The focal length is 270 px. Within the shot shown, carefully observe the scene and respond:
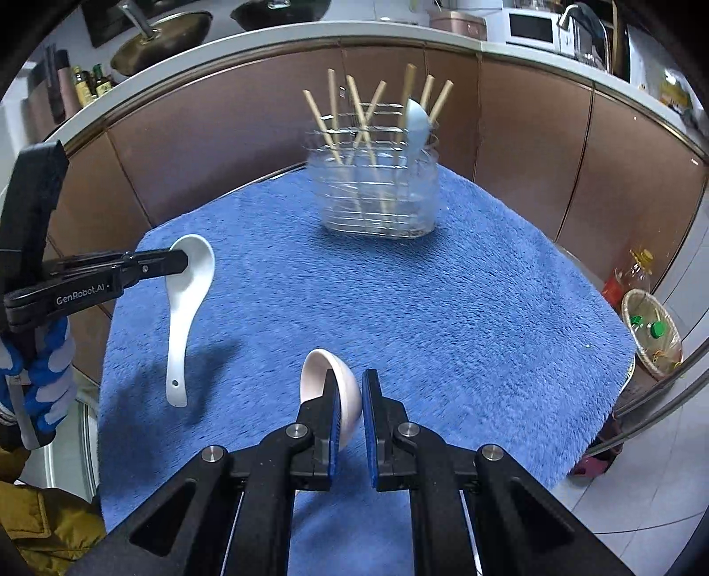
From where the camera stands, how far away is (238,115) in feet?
1.47

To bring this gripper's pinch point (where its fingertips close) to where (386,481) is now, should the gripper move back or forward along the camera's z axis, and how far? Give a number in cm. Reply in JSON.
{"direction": "back", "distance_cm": 6.5}

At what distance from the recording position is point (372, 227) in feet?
0.98

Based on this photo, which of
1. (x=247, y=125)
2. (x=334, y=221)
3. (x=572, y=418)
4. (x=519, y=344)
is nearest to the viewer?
(x=572, y=418)

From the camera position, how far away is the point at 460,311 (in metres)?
0.24

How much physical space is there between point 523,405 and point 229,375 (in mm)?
251

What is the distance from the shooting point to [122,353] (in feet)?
0.82

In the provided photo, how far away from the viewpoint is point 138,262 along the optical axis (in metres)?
0.14

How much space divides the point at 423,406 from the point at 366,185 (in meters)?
0.21

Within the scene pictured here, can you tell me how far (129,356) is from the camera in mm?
245

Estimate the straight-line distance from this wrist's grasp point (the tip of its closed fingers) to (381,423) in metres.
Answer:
0.05

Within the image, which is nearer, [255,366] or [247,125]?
[255,366]

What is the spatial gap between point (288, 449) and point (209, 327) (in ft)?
0.77

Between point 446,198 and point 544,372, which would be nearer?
point 544,372

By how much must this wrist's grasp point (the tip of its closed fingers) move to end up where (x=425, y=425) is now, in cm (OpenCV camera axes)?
(5.3, 4.8, 5.1)

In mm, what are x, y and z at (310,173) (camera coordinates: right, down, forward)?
(-44, -151, 277)

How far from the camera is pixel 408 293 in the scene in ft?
0.85

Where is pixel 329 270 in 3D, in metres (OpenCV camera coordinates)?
(-0.023, -0.042, 0.293)

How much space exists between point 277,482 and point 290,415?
0.15m

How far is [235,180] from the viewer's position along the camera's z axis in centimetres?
55.3

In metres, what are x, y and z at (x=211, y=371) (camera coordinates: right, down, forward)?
(-0.130, 0.059, 0.226)

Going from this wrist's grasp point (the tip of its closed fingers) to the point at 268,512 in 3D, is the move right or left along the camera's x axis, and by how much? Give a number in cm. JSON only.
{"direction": "left", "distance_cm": 1.9}

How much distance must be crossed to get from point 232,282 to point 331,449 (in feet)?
0.90

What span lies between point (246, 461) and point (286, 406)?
0.455ft

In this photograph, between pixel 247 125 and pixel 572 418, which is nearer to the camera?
pixel 572 418

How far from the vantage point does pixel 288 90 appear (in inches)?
18.27

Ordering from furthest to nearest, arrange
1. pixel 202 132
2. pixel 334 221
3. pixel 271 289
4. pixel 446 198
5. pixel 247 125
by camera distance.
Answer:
1. pixel 247 125
2. pixel 202 132
3. pixel 446 198
4. pixel 334 221
5. pixel 271 289
